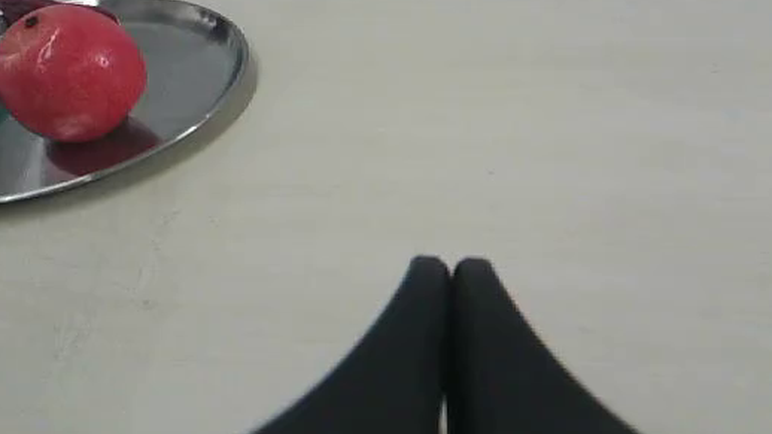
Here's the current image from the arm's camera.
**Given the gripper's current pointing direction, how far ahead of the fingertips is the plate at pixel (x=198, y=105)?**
36.4 centimetres

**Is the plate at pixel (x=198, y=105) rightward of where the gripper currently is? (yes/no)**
no

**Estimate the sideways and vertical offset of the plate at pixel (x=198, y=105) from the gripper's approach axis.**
left by 15.3 centimetres; down by 8.2 centimetres

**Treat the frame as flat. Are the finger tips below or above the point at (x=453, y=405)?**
above

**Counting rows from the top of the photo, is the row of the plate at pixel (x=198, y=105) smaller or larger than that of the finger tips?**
smaller

